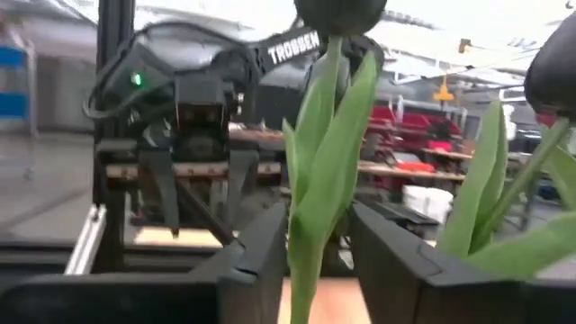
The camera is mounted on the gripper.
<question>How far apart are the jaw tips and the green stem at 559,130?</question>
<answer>0.086 meters</answer>
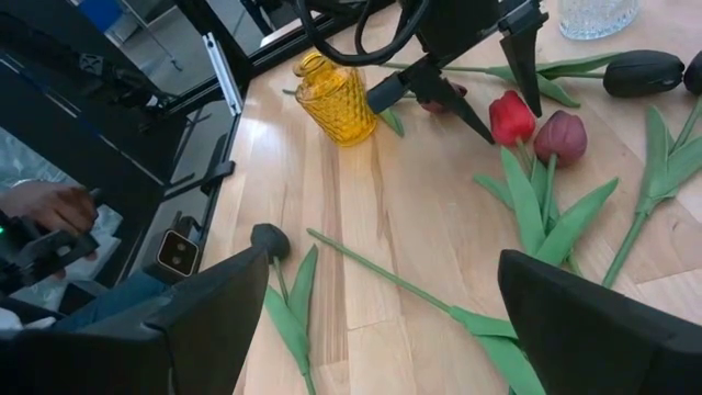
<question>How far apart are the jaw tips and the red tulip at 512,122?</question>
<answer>0.223 meters</answer>
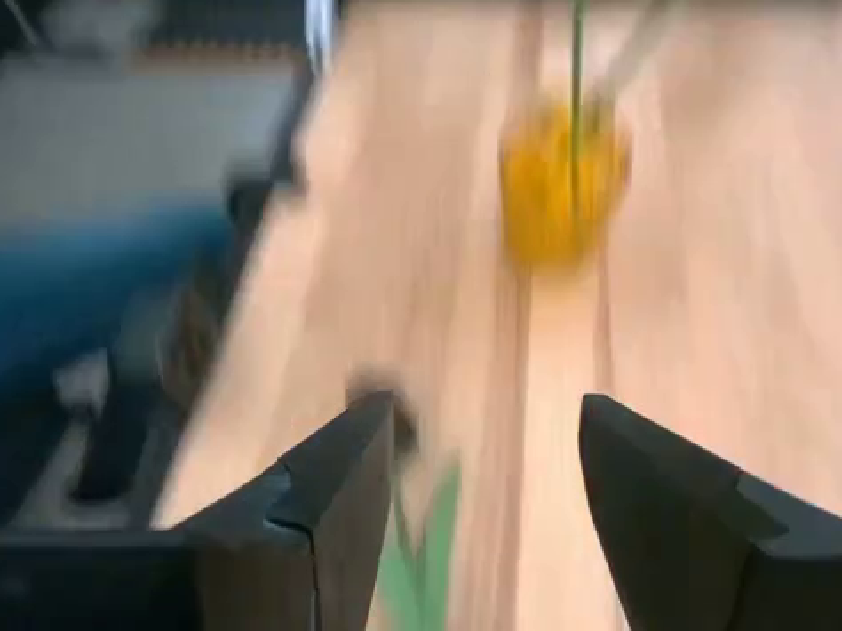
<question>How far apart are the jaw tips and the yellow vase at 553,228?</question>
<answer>0.222 meters</answer>
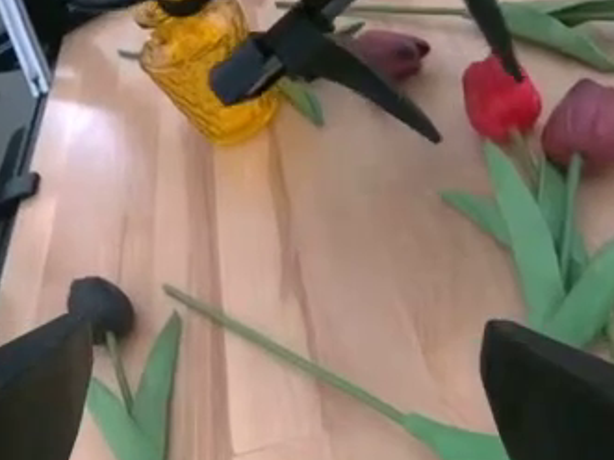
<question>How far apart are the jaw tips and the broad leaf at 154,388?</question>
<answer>0.212 meters</answer>
